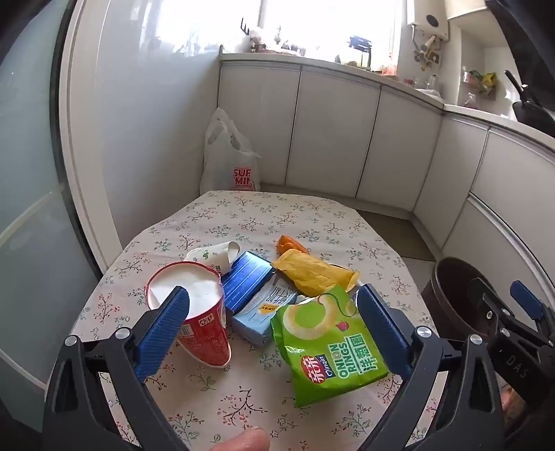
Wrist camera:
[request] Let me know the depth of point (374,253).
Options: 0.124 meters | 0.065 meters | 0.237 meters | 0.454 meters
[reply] 0.454 meters
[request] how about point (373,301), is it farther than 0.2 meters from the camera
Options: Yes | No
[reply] No
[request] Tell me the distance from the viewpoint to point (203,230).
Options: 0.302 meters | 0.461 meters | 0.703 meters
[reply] 0.461 meters
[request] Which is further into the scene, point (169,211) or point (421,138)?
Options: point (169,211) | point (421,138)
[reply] point (421,138)
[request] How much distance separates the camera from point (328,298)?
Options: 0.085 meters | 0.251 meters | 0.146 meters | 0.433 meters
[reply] 0.251 meters
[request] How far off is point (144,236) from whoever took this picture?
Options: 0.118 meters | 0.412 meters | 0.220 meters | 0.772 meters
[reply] 0.412 meters
